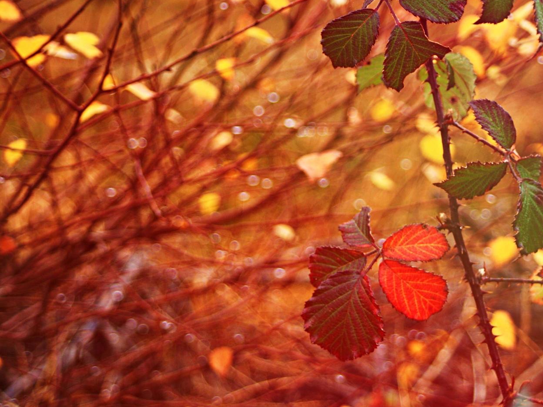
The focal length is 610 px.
The camera is separated from the red-tinged green leaf at (344, 315) by 346 millimetres.
Along the camera's viewing axis, pixel (341, 257) is 363 millimetres out.
Measured in 3D, the distance from pixel (341, 257) to the red-tinged green leaf at (344, 315) is 36 millimetres.
The camera's distance to pixel (361, 290) comes out to 348 millimetres.
Pixel (411, 36) appears at a camera distance of 339 millimetres.
